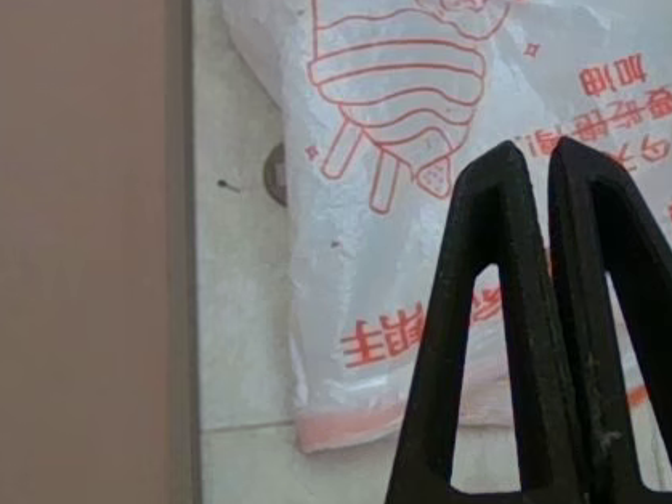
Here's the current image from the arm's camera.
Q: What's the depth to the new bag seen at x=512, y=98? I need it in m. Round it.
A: 0.74 metres
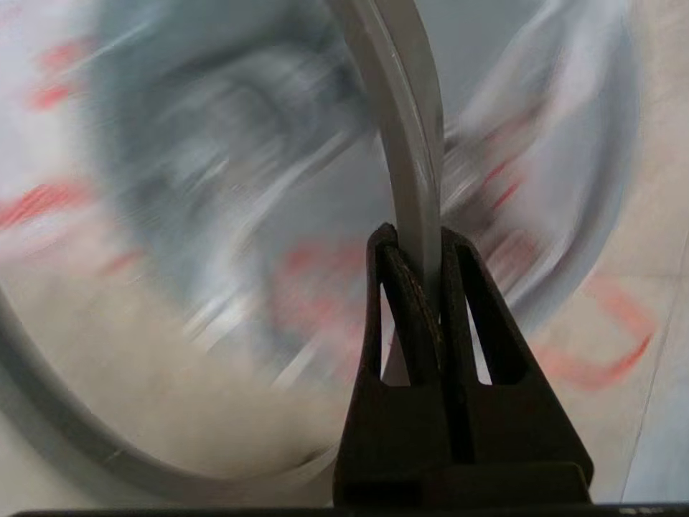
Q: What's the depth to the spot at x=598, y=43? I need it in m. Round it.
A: 0.39 metres
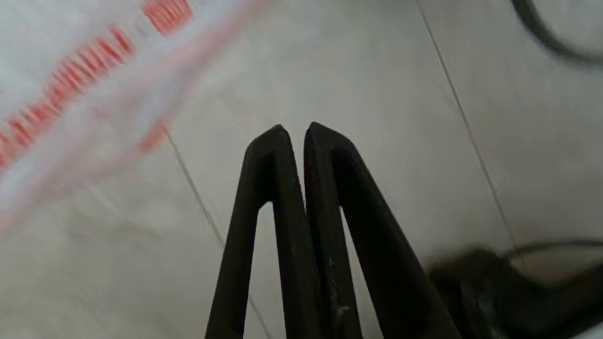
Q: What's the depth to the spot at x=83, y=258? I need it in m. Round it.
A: 0.64 metres
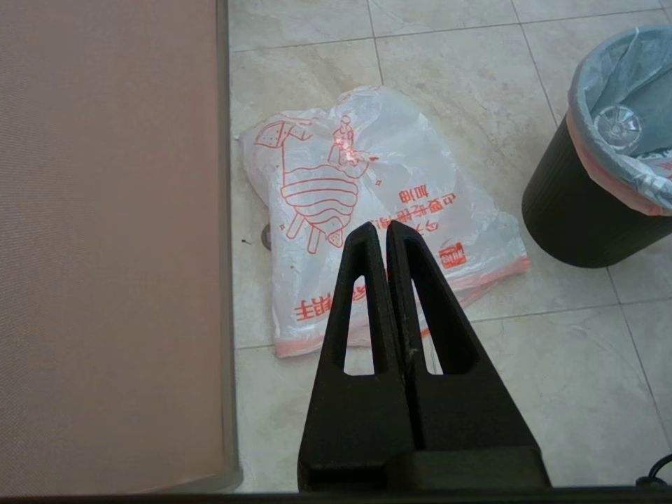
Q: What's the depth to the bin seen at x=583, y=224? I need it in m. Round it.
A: 0.63 metres
